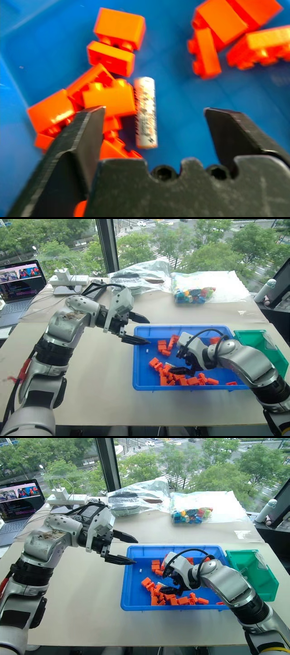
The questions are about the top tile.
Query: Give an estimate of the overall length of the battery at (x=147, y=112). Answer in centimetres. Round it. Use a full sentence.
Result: From one end to the other, the battery at (x=147, y=112) is roughly 5 centimetres.
